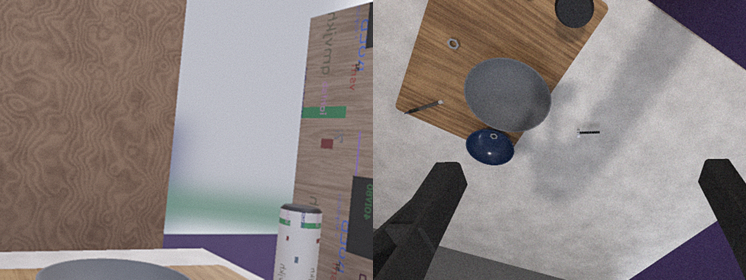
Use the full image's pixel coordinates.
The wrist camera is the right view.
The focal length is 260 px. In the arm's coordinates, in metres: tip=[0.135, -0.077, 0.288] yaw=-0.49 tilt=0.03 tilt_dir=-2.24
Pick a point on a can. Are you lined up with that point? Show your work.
Can: pixel (574, 2)
Where the gripper would land: (582, 9)
Offset right in the image ≈ -0.009 m
Offset up in the image ≈ 0.009 m
Image right, in the arm's axes = (cos(yaw), sin(yaw)) = (cos(-0.49), sin(-0.49)) = (0.882, -0.471)
Image up, in the arm's axes = (-sin(yaw), cos(yaw)) = (0.471, 0.882)
Move = offset right × image right + offset up × image up = -0.009 × (0.882, -0.471) + 0.009 × (0.471, 0.882) = (-0.004, 0.012) m
Target = tip + move = (0.135, -0.077) + (-0.004, 0.012) = (0.131, -0.065) m
Length of the move = √((-0.004)² + 0.012²) = 0.013 m
Lined up (within 0.02 m)? 0.013 < 0.02, so yes
